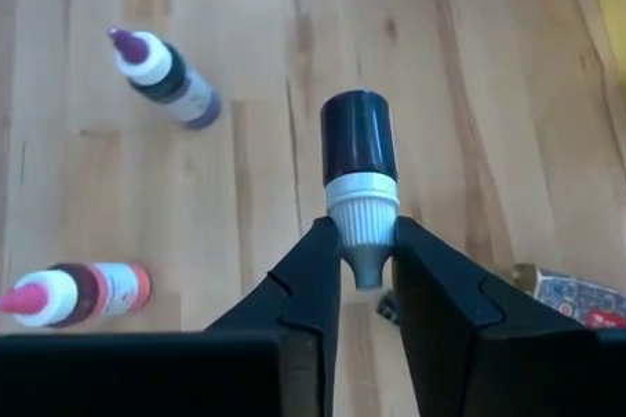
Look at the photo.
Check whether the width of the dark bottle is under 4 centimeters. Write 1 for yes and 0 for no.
1
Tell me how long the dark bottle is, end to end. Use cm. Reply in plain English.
5 centimeters or so.
